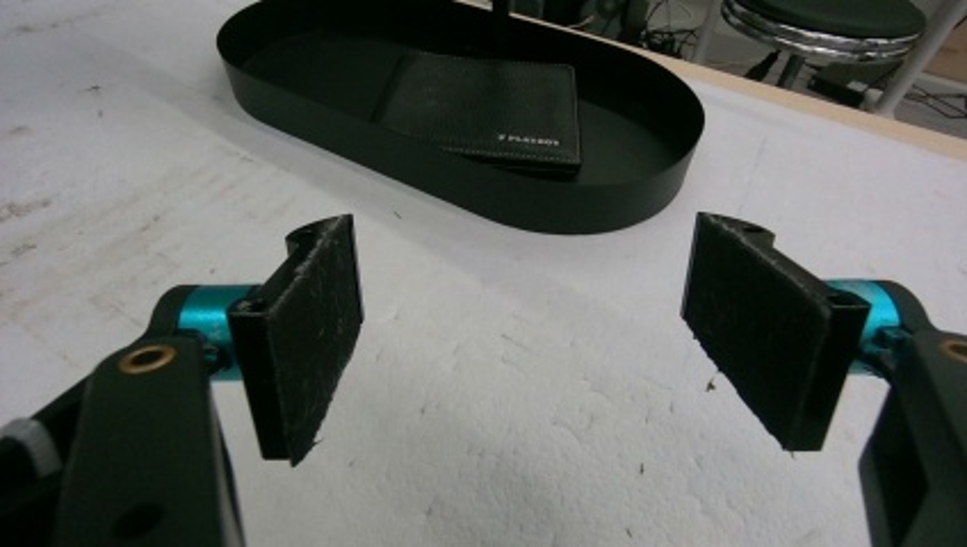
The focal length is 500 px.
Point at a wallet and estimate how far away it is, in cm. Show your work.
Location: (484, 105)
Endpoints: (384, 96), (579, 118)
Size in pixels = √((579 - 384)² + (118 - 96)²) = 196 px
True size ≈ 10.9 cm
Distance from the camera = focal length × true size / size in pixels = 500 × 10.9 / 196 = 27.8 cm
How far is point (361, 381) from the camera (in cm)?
17.6
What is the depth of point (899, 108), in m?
1.665
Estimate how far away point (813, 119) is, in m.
0.320
